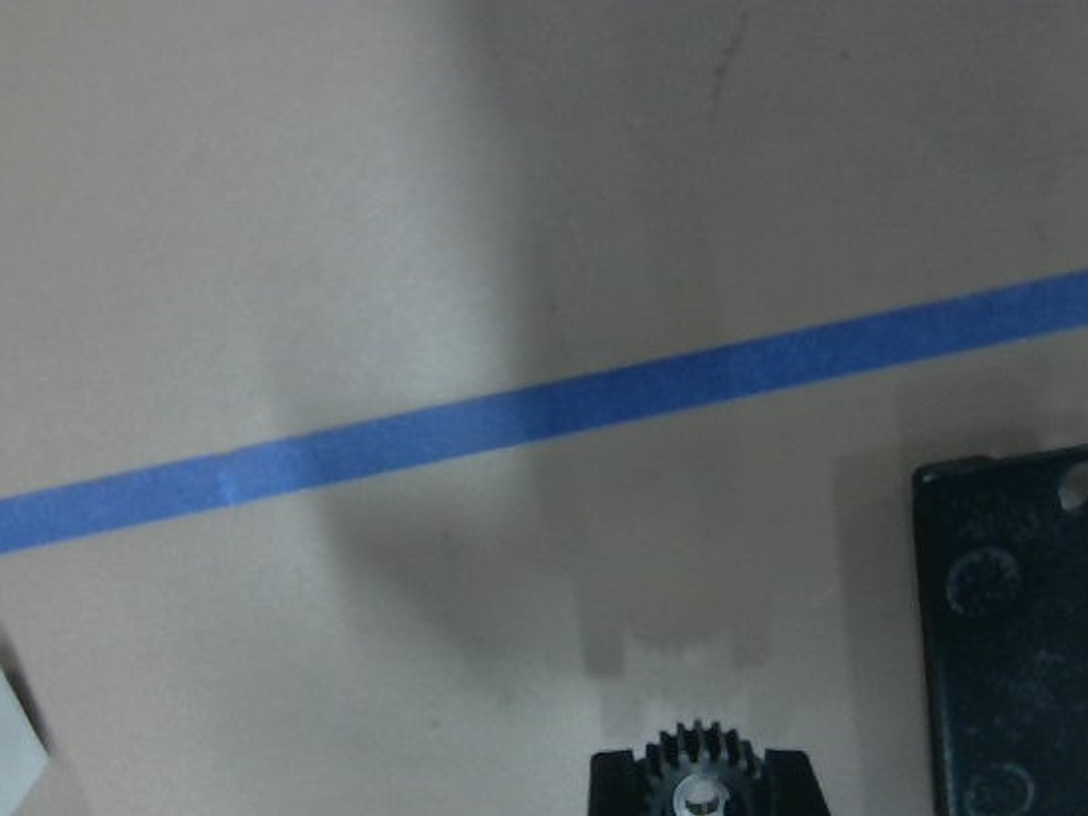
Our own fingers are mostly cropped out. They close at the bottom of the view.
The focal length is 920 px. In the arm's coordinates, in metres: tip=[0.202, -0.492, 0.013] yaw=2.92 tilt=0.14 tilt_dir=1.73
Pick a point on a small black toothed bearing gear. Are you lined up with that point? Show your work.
Small black toothed bearing gear: at (704, 809)
Where the gripper would land: (698, 808)
Gap right in the image: about 0.000 m
Gap up in the image: about 0.004 m
Image right, in the arm's axes = (cos(yaw), sin(yaw)) = (cos(2.92), sin(2.92)) = (-0.976, 0.220)
Image up, in the arm's axes = (-sin(yaw), cos(yaw)) = (-0.220, -0.976)
Move = gap right * image right + gap up * image up = 0.000 * (-0.976, 0.220) + 0.004 * (-0.220, -0.976) = (-0.001, -0.004) m
Target = tip + move = (0.202, -0.492) + (-0.001, -0.004) = (0.201, -0.496) m
Distance to move = sqrt((-0.001)^2 + (-0.004)^2) = 0.004 m
Lined up (within 0.02 m)? 0.004 < 0.02, so yes
